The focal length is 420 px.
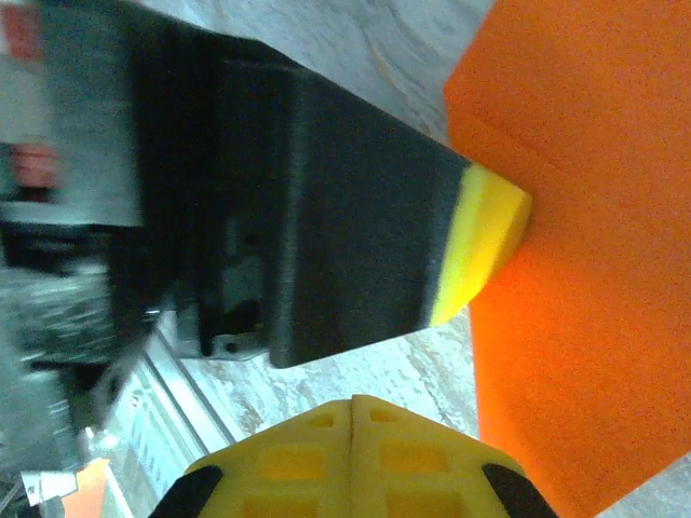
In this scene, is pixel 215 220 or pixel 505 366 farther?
pixel 505 366

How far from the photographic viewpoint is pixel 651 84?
0.09 meters

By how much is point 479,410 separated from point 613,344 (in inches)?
1.67

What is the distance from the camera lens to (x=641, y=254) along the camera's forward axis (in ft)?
0.31

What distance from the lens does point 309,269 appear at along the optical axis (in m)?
0.08

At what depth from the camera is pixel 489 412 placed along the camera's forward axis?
121mm

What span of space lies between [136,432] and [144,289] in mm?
309

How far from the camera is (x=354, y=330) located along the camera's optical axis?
0.09 m

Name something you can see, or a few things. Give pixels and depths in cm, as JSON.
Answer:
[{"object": "paper", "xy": [582, 282], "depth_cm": 10.2}]

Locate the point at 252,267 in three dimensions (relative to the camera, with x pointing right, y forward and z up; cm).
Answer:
(-1.9, 8.5, -0.2)

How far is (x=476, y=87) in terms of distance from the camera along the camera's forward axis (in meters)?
0.12

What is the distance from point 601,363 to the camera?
3.95 inches

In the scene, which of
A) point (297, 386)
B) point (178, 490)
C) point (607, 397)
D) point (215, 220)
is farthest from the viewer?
point (297, 386)

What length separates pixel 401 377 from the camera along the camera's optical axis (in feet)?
0.47

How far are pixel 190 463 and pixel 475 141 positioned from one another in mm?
253

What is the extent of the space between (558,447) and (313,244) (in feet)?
0.28

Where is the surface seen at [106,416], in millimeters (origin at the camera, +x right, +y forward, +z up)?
(-39, 67, -25)

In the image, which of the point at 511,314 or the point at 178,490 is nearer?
the point at 178,490
